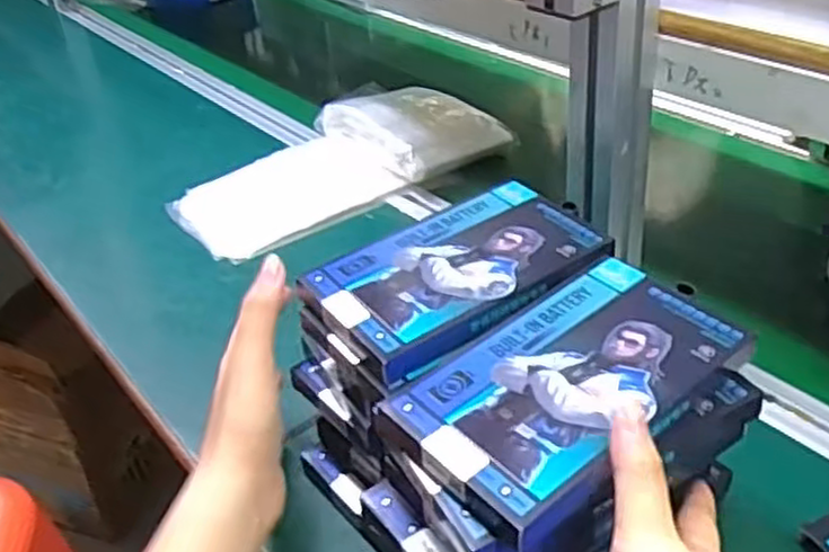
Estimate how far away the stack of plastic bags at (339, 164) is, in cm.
85.3
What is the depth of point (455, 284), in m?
0.478
